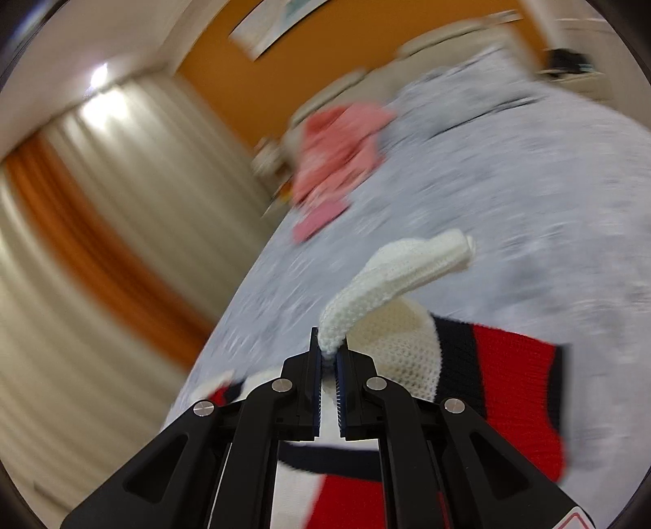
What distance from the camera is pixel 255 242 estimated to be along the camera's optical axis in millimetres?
1964

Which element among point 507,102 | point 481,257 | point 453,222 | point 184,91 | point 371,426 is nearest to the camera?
point 371,426

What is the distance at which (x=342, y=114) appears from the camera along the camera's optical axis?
121.2 cm

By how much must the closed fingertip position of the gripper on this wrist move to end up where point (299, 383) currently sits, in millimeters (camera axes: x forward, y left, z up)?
(-47, 11, -2)

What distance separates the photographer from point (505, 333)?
26.8 centimetres

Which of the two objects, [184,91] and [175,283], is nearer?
[175,283]

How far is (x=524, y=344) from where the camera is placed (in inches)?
9.28

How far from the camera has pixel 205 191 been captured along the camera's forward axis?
5.570ft

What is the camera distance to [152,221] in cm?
132.8

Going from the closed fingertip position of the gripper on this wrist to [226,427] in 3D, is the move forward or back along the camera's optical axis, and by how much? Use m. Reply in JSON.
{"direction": "back", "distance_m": 0.066}

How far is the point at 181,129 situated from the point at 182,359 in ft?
5.835

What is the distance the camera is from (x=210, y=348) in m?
0.818

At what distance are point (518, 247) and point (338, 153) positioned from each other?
101.9 cm

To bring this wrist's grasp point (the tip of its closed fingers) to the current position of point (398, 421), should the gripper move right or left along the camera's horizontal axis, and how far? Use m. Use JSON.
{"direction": "right", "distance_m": 0.019}

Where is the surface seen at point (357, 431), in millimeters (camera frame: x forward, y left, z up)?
(65, -9, -47)

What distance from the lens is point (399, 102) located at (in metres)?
1.038

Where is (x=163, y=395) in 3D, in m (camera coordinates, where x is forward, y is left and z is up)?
(1.114, 0.954, -0.711)

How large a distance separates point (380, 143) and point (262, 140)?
1.337m

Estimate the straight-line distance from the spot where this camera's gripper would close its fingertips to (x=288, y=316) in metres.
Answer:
0.542

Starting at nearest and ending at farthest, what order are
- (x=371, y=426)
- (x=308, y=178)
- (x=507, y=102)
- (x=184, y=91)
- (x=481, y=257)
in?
(x=371, y=426) < (x=481, y=257) < (x=507, y=102) < (x=308, y=178) < (x=184, y=91)

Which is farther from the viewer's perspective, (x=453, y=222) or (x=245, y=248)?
(x=245, y=248)

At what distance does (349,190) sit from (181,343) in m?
1.278

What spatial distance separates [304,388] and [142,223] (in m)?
1.701

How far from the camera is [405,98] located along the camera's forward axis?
1006 millimetres

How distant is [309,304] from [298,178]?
3.103 feet

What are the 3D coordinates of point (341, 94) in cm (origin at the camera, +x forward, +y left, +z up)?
(131.0, -9.3, 114.0)

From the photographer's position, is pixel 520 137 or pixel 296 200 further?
pixel 296 200
